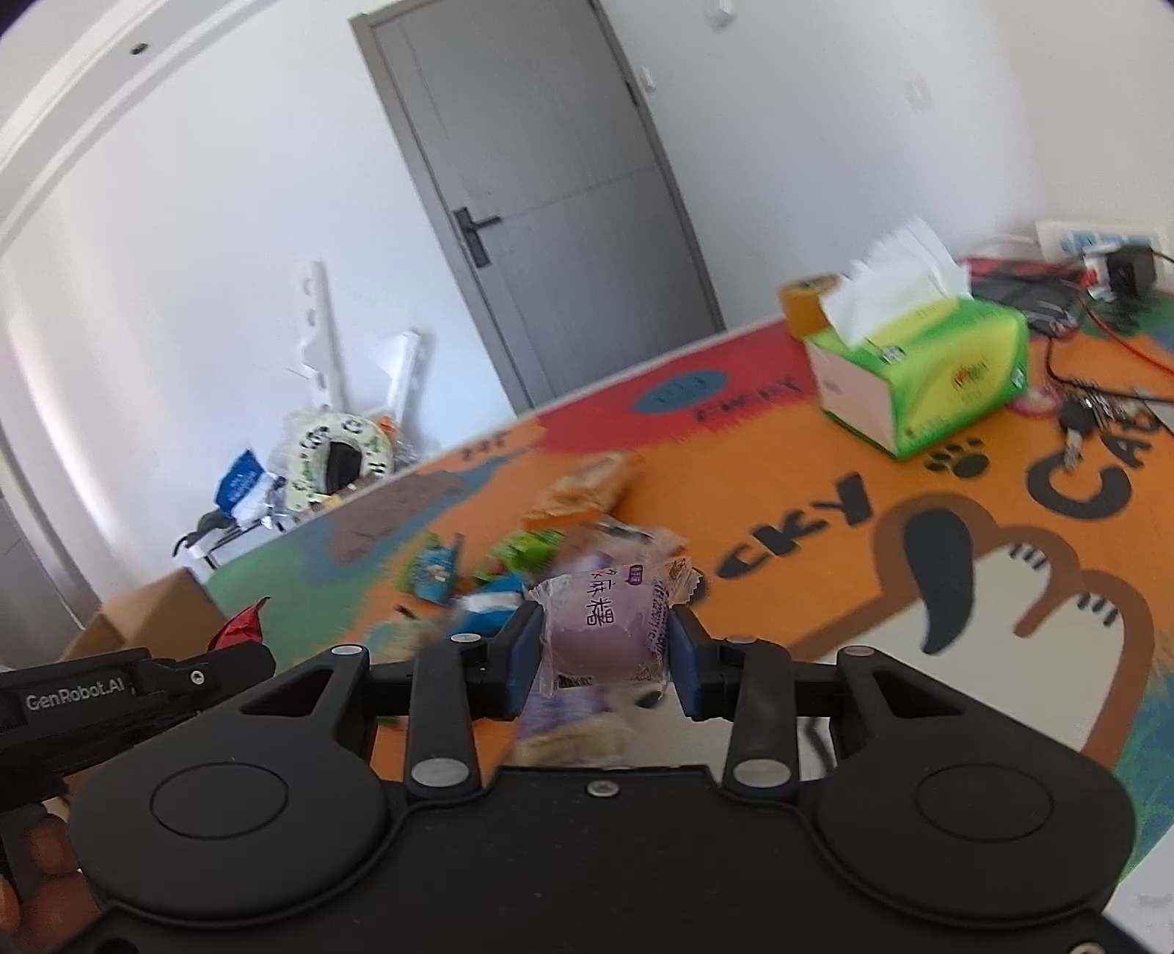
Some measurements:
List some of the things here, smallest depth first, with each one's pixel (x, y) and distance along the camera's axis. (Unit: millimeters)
- cardboard box: [941, 368], 266 mm
- cardboard box: [172, 616], 271 mm
- green snack packet: [526, 554], 312 mm
- orange snack packet: [589, 492], 328 mm
- yellow tape roll: [799, 299], 506 mm
- blue snack packet: [246, 472], 1833 mm

